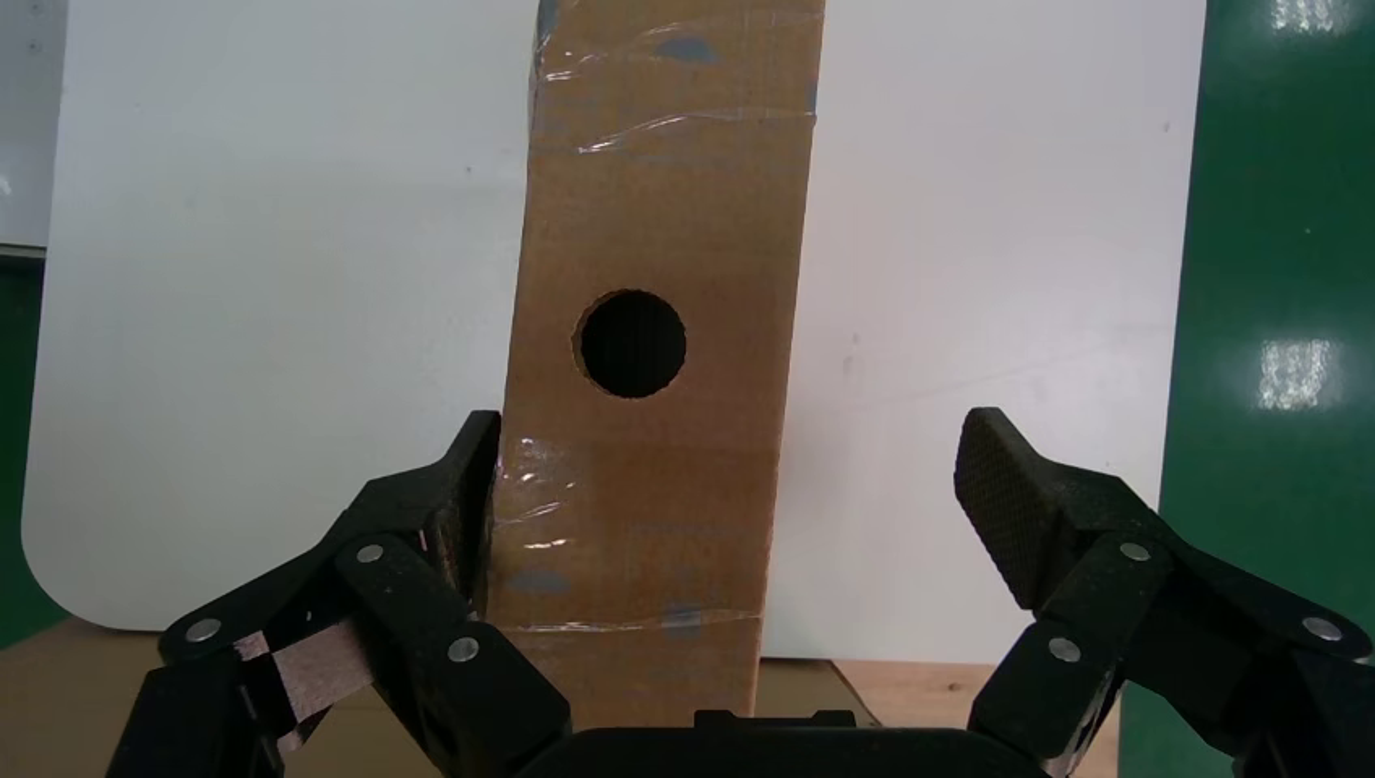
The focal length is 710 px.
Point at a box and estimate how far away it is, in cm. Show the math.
Position in the image: (675, 80)
Endpoints: (511, 346), (787, 371)
Span in pixels = √((787 - 511)² + (371 - 346)²) = 277 px
True span ≈ 5.4 cm
Depth = focal length × true span / span in pixels = 710 × 5.4 / 277 = 13.8 cm
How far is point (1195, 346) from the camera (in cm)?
40.8
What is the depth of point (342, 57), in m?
0.346
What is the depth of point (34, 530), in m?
0.340
